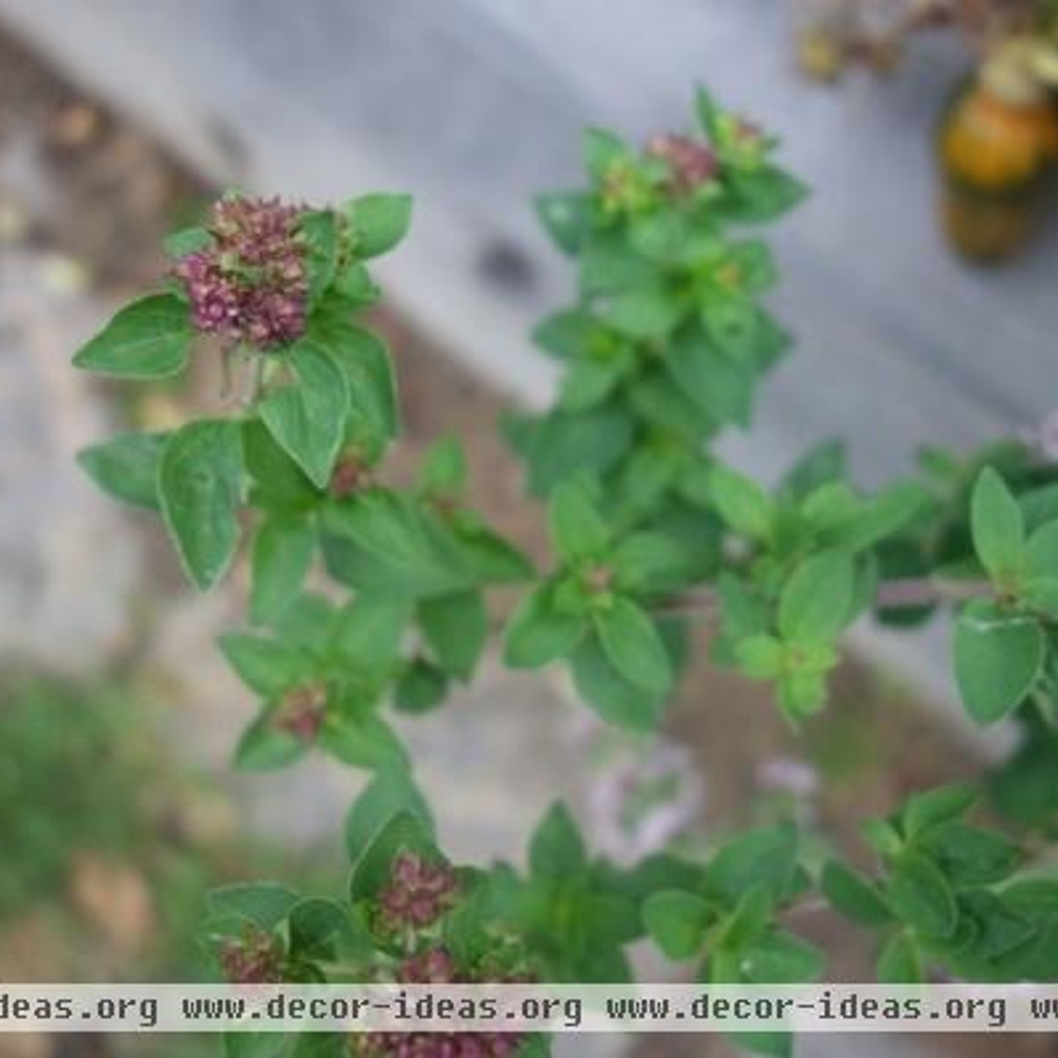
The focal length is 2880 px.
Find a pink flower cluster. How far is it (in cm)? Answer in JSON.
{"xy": [250, 274], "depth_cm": 42.2}
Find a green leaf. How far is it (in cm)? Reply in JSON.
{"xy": [202, 497], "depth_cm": 43.3}
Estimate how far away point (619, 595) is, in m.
0.511
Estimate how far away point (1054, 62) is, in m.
0.634
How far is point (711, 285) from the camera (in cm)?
53.1
